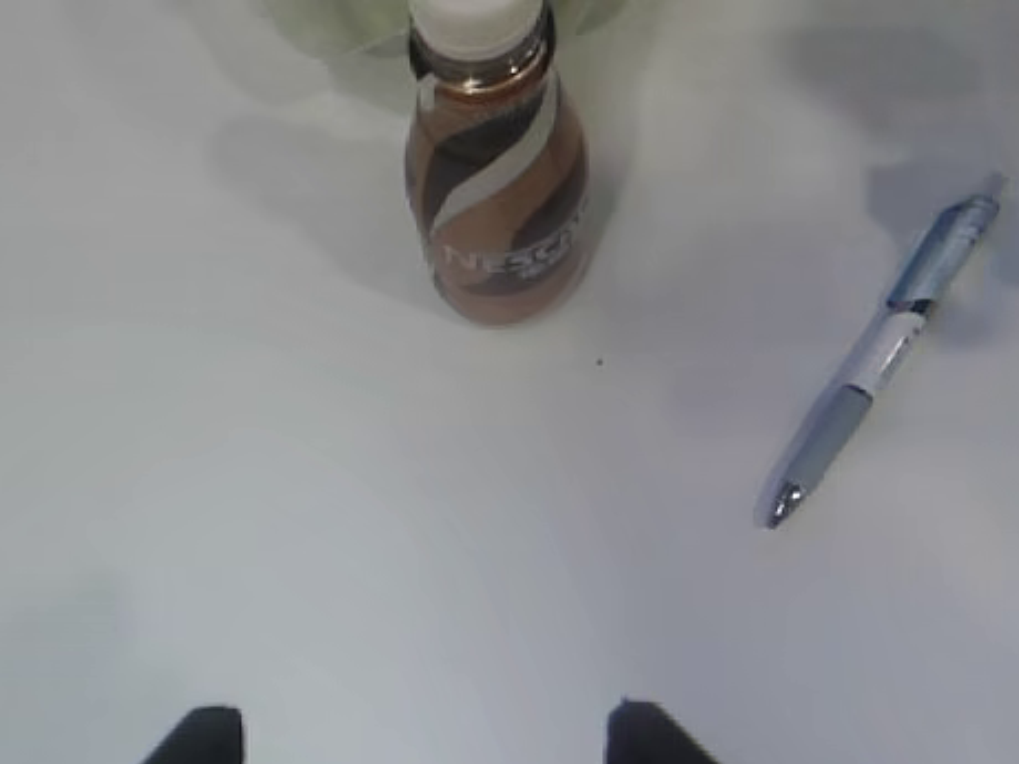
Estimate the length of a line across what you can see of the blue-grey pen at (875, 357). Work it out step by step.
True span ≈ 15.0 cm
Edges: (769, 524), (993, 175)
Span in the image = √((993 - 769)² + (524 - 175)²) = 415 px
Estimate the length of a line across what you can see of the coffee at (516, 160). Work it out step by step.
True span ≈ 5.5 cm
Edges: (403, 164), (587, 159)
Span in the image = √((587 - 403)² + (164 - 159)²) = 184 px
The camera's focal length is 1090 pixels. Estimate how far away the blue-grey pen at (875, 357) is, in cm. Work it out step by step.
Distance from the camera = focal length · true span / span in the image = 1090 · 15.0 / 415 = 39.4 cm
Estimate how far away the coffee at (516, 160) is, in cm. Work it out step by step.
Distance from the camera = focal length · true span / span in the image = 1090 · 5.5 / 184 = 32.6 cm
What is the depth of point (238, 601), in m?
0.40
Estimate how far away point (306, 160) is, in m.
0.43
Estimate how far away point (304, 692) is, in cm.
38.5
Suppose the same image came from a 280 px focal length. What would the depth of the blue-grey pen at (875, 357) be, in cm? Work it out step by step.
Distance from the camera = focal length · true span / span in the image = 280 · 15.0 / 415 = 10.1 cm
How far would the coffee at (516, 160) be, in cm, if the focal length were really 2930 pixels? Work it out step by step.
Distance from the camera = focal length · true span / span in the image = 2930 · 5.5 / 184 = 87.6 cm
